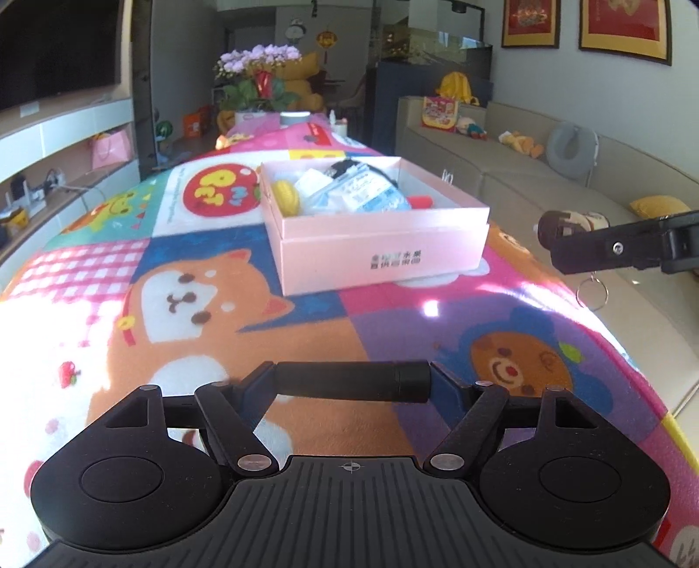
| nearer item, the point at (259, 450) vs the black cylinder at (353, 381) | the point at (259, 450) |
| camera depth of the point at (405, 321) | 25 cm |
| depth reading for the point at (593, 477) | 4 cm |
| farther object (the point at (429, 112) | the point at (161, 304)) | the point at (429, 112) |
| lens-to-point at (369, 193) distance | 31 cm |
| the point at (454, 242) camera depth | 29 cm |
